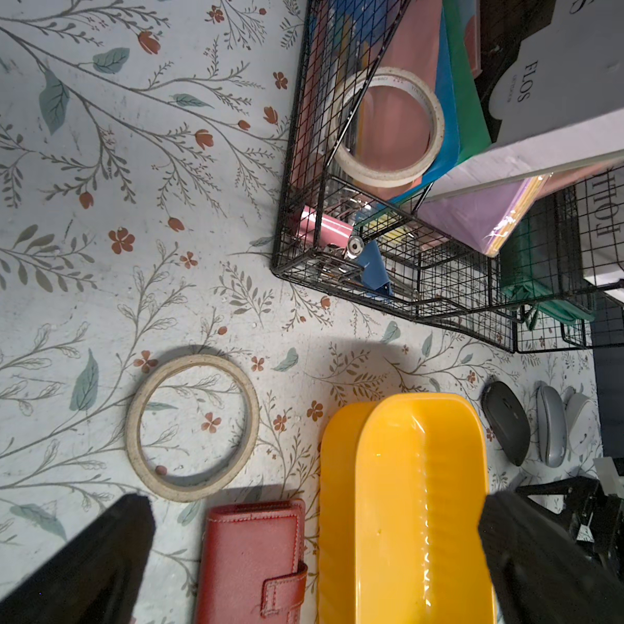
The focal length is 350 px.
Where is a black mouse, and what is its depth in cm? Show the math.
Location: (501, 406)
Edges: (489, 382), (526, 456)
Apparent size = √((526 - 489)² + (456 - 382)²) = 83 px
Real size ≈ 11.2 cm
Depth = focal length × real size / apparent size = 350 × 11.2 / 83 = 47.2 cm
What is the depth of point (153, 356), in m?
0.24
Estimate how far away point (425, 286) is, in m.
0.41
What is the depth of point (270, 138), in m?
0.32
